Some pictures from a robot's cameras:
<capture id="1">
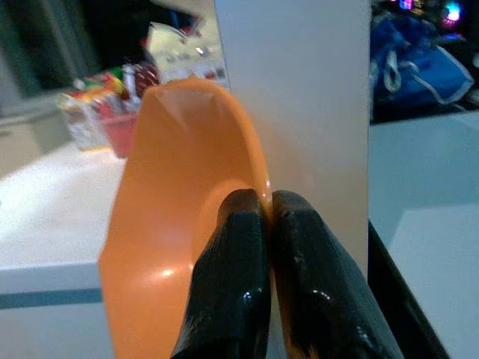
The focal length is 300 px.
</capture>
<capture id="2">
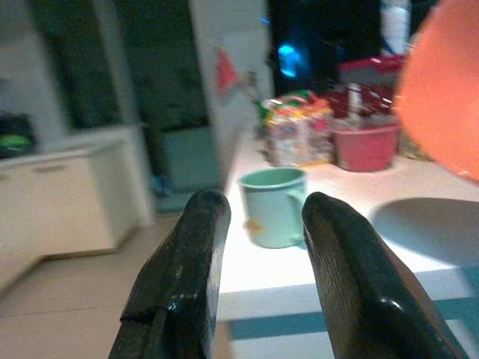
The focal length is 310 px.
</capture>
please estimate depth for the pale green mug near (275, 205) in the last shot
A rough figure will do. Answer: 332 millimeters.
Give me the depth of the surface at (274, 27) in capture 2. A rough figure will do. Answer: 837 millimeters.
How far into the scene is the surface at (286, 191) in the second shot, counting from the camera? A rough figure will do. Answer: 327 millimeters.
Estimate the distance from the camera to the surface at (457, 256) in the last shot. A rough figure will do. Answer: 284 millimeters.
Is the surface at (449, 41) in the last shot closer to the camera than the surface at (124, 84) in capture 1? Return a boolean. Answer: True
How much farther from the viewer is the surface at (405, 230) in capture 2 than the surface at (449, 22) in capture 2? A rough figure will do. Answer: 72 millimeters.
